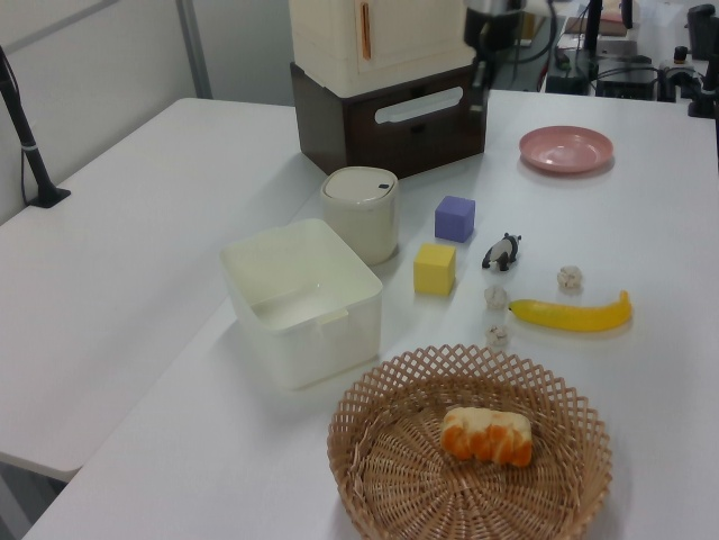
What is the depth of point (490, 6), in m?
0.915
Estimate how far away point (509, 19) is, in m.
0.937
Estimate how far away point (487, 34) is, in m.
0.946
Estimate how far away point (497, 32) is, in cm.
94.3
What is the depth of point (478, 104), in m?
1.042
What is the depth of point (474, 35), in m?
0.957
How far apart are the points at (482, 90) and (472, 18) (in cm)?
9.9
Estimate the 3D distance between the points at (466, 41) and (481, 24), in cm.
3.8
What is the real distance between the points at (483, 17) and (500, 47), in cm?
4.9
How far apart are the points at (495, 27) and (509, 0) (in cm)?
4.1
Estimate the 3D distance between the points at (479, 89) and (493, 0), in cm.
12.2
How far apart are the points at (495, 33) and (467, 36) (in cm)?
4.2
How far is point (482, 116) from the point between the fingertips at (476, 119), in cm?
1.6
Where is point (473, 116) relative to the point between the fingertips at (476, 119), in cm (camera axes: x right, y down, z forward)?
-0.8, -0.1, -1.7
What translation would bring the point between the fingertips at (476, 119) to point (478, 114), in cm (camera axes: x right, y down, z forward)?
-0.2, -0.4, -2.2
